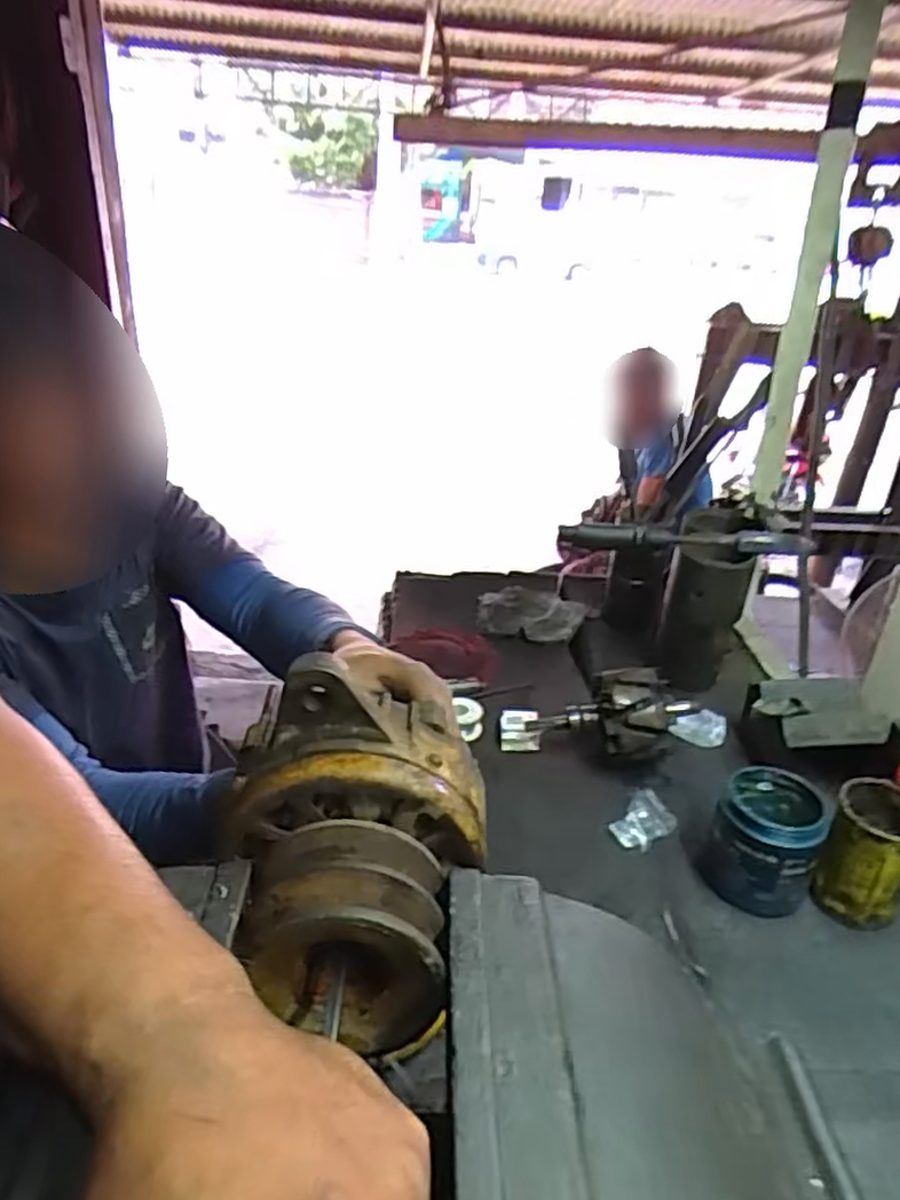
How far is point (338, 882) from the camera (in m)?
0.323
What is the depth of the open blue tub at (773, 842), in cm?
73.1
